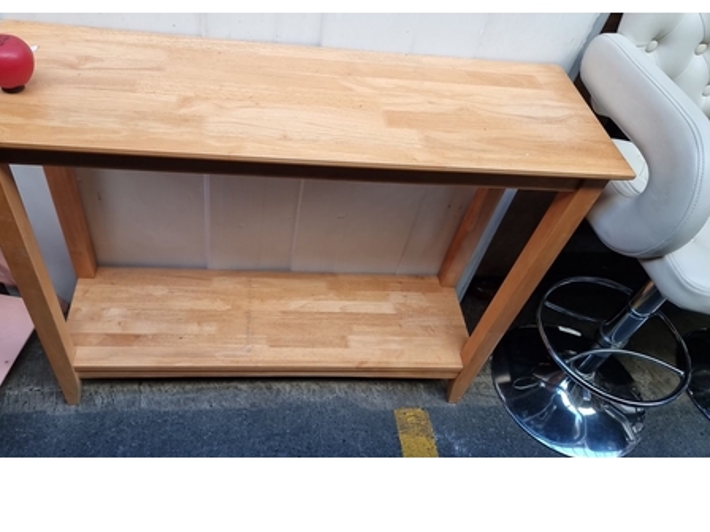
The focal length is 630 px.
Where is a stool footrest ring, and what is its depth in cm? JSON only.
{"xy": [612, 350], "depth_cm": 127.8}
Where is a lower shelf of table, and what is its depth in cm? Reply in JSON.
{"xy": [265, 325], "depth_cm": 135.3}
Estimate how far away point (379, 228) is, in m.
1.428
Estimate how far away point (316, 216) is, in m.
1.384
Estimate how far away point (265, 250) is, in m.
1.448
